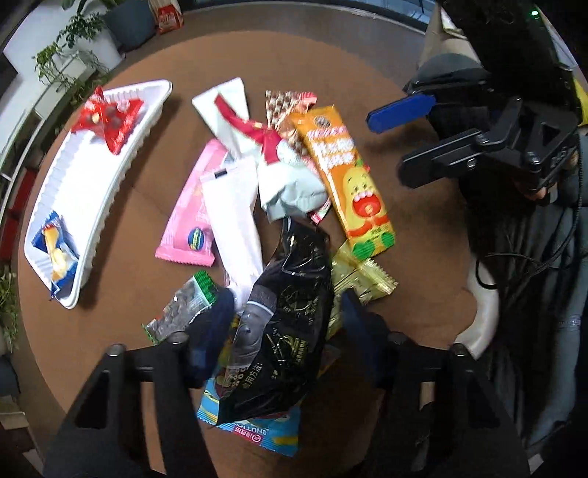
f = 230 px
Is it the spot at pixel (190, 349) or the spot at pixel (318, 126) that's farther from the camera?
The spot at pixel (318, 126)
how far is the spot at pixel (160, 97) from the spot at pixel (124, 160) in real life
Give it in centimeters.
9.6 cm
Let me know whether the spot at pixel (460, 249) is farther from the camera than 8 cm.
Yes
